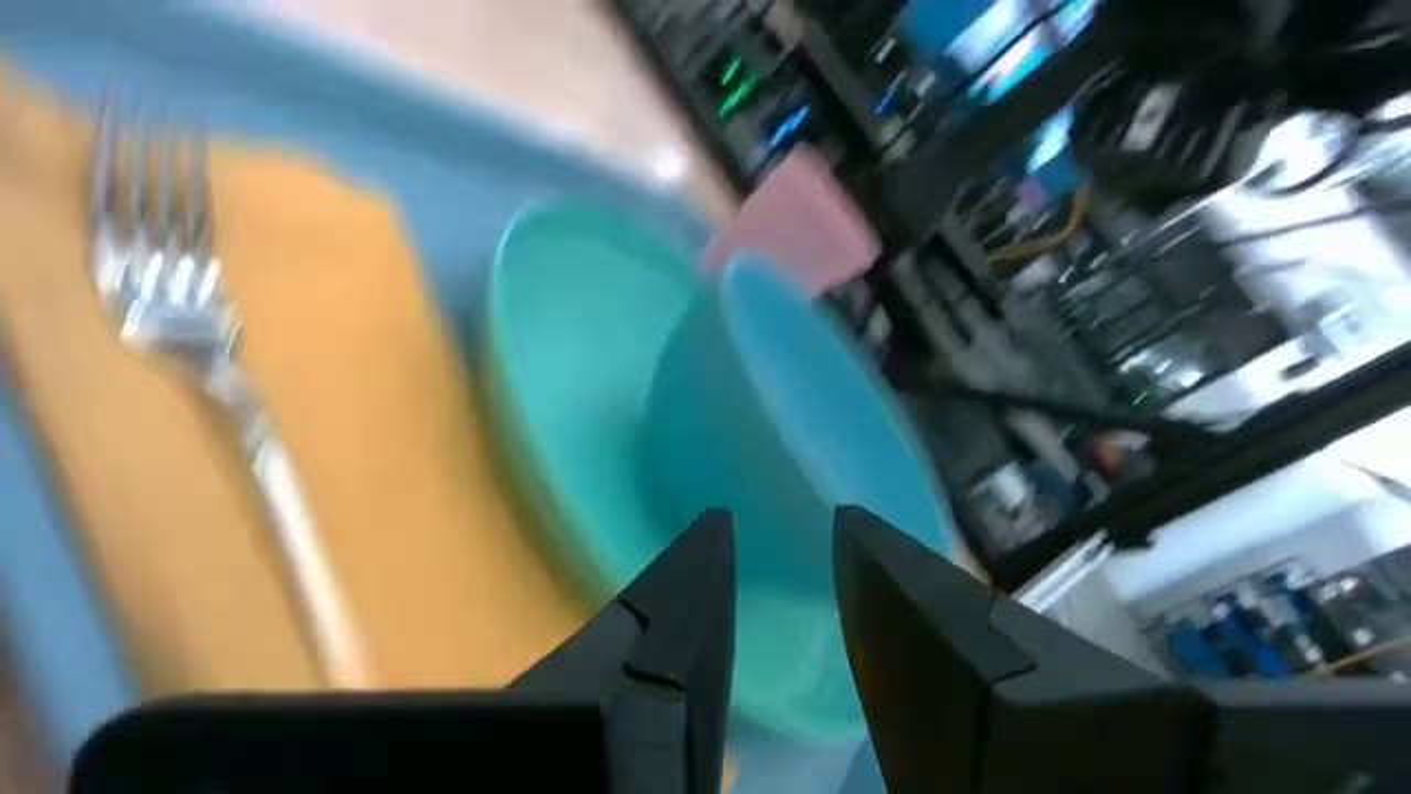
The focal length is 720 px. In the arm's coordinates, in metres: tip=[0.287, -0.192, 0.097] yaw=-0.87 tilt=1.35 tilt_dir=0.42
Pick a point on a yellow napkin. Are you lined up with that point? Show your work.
Yellow napkin: at (464, 605)
Spot straight below the gripper: (381, 732)
Gap right in the picture ≈ 0.011 m
Gap up in the picture ≈ 0.038 m
Picture right, in the arm's axes = (cos(yaw), sin(yaw)) = (cos(-0.87), sin(-0.87)) = (0.645, -0.764)
Picture up, in the arm's axes = (-sin(yaw), cos(yaw)) = (0.764, 0.645)
Move = gap right × picture right + gap up × picture up = 0.011 × (0.645, -0.764) + 0.038 × (0.764, 0.645) = (0.036, 0.016) m
New position = tip + move = (0.287, -0.192) + (0.036, 0.016) = (0.323, -0.176) m
Length of the move = √(0.036² + 0.016²) = 0.039 m
Lined up (within 0.02 m)? 0.039 ≥ 0.02, so no
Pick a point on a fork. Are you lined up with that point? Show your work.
Fork: at (159, 283)
Spot straight below the gripper: (381, 732)
Gap right in the picture ≈ -0.089 m
Gap up in the picture ≈ 0.070 m
Picture right, in the arm's axes = (cos(yaw), sin(yaw)) = (cos(-0.87), sin(-0.87)) = (0.645, -0.764)
Picture up, in the arm's axes = (-sin(yaw), cos(yaw)) = (0.764, 0.645)
Move = gap right × picture right + gap up × picture up = -0.089 × (0.645, -0.764) + 0.070 × (0.764, 0.645) = (-0.004, 0.113) m
New position = tip + move = (0.287, -0.192) + (-0.004, 0.113) = (0.283, -0.079) m
Length of the move = √((-0.004)² + 0.113²) = 0.113 m
Lined up (within 0.02 m)? 0.113 ≥ 0.02, so no
